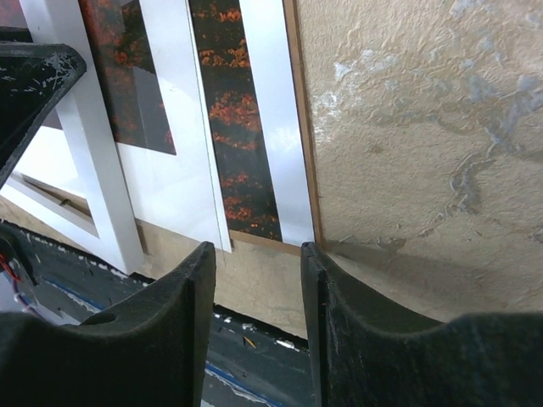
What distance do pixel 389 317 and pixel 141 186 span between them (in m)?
0.17

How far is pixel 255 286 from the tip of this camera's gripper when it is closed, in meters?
0.05

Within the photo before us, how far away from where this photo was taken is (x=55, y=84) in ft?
0.51

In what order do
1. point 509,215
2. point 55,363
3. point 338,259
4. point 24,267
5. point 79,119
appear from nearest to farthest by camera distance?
point 55,363 < point 509,215 < point 338,259 < point 79,119 < point 24,267

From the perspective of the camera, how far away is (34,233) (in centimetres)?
37.2

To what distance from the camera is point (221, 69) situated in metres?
0.14

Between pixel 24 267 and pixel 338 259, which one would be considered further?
pixel 24 267

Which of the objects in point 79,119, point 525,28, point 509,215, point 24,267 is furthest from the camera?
point 24,267

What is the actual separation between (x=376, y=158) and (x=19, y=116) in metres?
0.14

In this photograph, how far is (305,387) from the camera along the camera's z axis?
210 millimetres

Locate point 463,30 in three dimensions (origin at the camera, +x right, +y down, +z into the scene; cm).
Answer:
(4.8, -4.3, 9.3)

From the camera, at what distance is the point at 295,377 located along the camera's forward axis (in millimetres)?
212

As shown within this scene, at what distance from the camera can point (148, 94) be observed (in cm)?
16.7

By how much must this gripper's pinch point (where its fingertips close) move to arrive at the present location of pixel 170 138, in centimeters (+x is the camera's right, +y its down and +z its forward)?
(-4.2, -4.8, 2.4)

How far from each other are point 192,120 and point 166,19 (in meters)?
0.04

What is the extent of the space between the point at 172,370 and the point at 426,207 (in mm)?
91

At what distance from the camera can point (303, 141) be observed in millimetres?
134

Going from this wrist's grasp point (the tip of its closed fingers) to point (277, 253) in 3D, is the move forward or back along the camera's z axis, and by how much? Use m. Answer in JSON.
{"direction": "forward", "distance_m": 0.024}

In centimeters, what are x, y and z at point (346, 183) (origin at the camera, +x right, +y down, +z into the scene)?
(2.7, -0.7, 13.4)

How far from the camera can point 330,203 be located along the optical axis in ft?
0.47

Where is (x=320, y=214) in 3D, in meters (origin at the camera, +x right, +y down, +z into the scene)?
(0.019, 0.005, 0.148)

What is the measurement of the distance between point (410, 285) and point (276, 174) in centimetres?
6.7

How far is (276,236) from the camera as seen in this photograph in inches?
6.54

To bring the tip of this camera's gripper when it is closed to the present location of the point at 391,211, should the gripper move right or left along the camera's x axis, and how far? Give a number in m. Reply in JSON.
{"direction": "right", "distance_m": 0.047}

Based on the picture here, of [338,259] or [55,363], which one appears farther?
[338,259]

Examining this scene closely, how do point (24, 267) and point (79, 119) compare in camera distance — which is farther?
point (24, 267)

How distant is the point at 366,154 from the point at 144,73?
104mm
